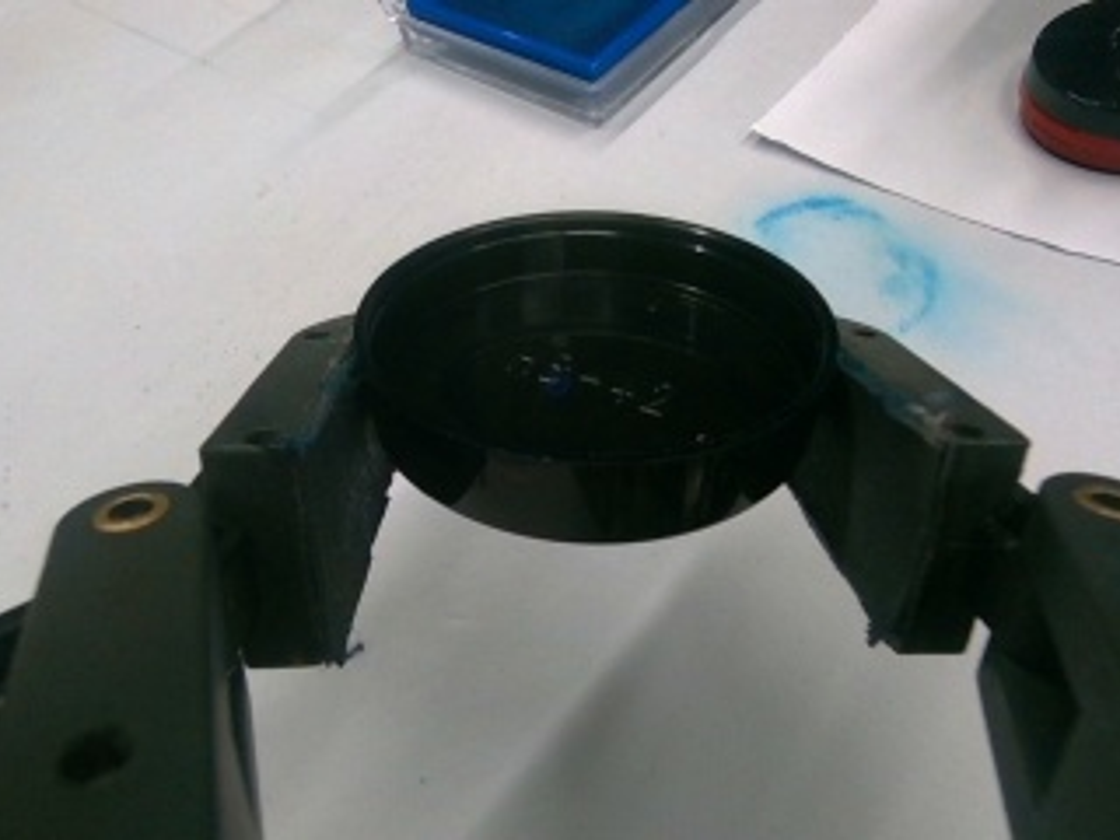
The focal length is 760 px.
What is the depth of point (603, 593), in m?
0.15
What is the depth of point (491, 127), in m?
0.23
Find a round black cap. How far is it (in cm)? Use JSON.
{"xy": [600, 372], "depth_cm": 9.5}
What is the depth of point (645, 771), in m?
0.13
